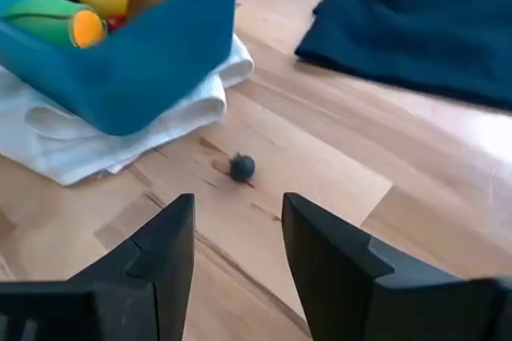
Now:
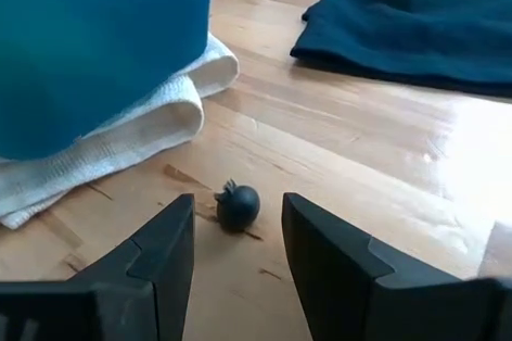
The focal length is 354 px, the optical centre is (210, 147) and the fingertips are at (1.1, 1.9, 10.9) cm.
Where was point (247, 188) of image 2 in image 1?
[248, 158]
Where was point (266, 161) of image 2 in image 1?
[265, 137]
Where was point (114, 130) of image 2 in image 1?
[169, 114]
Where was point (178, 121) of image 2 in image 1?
[209, 108]
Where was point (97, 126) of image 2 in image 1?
[159, 113]
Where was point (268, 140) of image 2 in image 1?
[268, 122]
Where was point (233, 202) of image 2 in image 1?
[239, 166]
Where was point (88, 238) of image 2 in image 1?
[155, 181]
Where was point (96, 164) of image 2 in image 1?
[158, 136]
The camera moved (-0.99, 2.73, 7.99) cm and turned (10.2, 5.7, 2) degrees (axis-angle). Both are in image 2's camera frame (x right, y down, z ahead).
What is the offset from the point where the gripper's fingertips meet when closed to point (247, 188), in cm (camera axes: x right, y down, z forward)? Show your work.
In image 1: (248, 158)
Lens distortion: small
Without the rotation = (248, 158) rotated by (-10.2, -5.7, -2) degrees = (214, 221)
Shift in x = 214 - 247 = -33 px
Pixels from centre = 214 - 210 = 4 px
Depth = (focal length * move right - pixels from centre * move ahead) / shift = (354 * (-0.99) - 4 * 7.99) / (-33) = (-350.46 - 31.96) / (-33) = -382.42 / (-33) = 11.6 cm
Right of the camera = (x - centre x) * depth / focal length = (247 - 210) * 11.6 / 354 = 1.2 cm
Down from the camera = (y - centre y) * depth / focal length = (188 - 147) * 11.6 / 354 = 1.3 cm
Offset = (right, down, depth) - fingertips = (1.2, 1.3, 11.6) - (1.1, 1.9, 10.9) = (0.1, -0.6, 0.7) cm
If I closed now, would that point be between the fingertips? maybe
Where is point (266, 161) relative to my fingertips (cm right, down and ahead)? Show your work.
In image 1: (265, 137)
Lens distortion: small
Without the rotation = (265, 137) rotated by (-10.2, -5.7, -2) degrees = (230, 199)
Shift in y = 199 - 161 = 38 px
Pixels from centre = 199 - 147 = 52 px
Depth = (focal length * move down - pixels from centre * move ahead) / shift = (354 * 2.73 - 52 * 7.99) / 38 = (966.42 - 415.48) / 38 = 550.94 / 38 = 14.5 cm
Right of the camera = (x - centre x) * depth / focal length = (266 - 210) * 14.5 / 354 = 2.3 cm
Down from the camera = (y - centre y) * depth / focal length = (161 - 147) * 14.5 / 354 = 0.6 cm
Offset = (right, down, depth) - fingertips = (2.3, 0.6, 14.5) - (1.1, 1.9, 10.9) = (1.2, -1.3, 3.6) cm
If I closed now, would that point be between the fingertips? no
